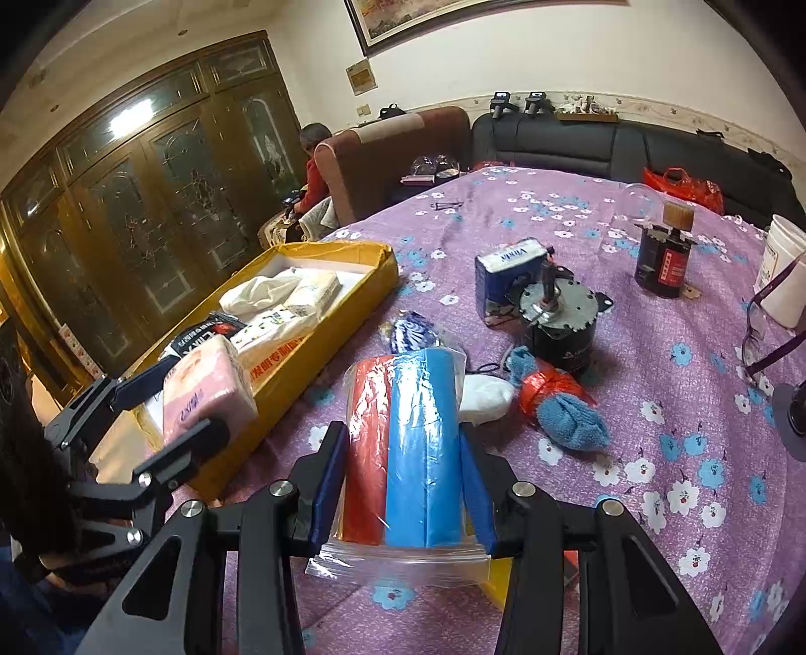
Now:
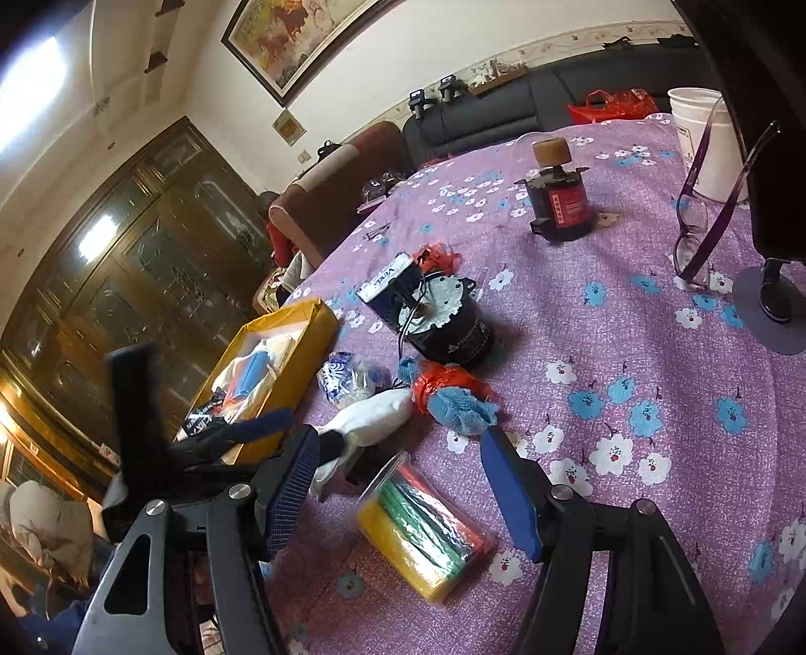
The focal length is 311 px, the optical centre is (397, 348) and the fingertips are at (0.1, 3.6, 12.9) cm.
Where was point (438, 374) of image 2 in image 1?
[555, 377]
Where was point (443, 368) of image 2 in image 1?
[556, 372]
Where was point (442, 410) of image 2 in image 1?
[557, 416]
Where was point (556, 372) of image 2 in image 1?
[650, 411]
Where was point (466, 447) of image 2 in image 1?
[560, 460]
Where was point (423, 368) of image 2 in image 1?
[539, 365]
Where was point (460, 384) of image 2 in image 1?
[578, 395]
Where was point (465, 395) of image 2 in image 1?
[588, 408]
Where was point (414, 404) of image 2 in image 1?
[516, 400]
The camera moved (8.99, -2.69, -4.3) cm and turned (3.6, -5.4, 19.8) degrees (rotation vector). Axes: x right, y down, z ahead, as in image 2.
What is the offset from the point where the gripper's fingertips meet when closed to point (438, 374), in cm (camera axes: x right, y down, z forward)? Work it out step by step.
Match in image 1: (555, 377)
Lens distortion: too large to triangulate
Depth by eye ≈ 20.8 cm
Right of the camera = (x − centre x) × depth ÷ focal length = (438 − 397) × 20.8 ÷ 311 = 2.7 cm
Down from the camera = (y − centre y) × depth ÷ focal length = (374 − 348) × 20.8 ÷ 311 = 1.7 cm
From the fingertips = (right, down, depth) − fingertips = (2.7, 1.7, 20.8) − (0.1, 3.6, 12.9) = (2.6, -1.9, 7.9) cm
Is that point where the fingertips would close? no
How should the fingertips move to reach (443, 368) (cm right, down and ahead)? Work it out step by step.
Match in image 1: (556, 372)
Lens distortion: too large to triangulate
Depth by eye ≈ 21.4 cm
Right of the camera = (x − centre x) × depth ÷ focal length = (443 − 397) × 21.4 ÷ 311 = 3.2 cm
Down from the camera = (y − centre y) × depth ÷ focal length = (368 − 348) × 21.4 ÷ 311 = 1.4 cm
From the fingertips = (right, down, depth) − fingertips = (3.2, 1.4, 21.4) − (0.1, 3.6, 12.9) = (3.1, -2.2, 8.5) cm
Is that point where the fingertips would close? no
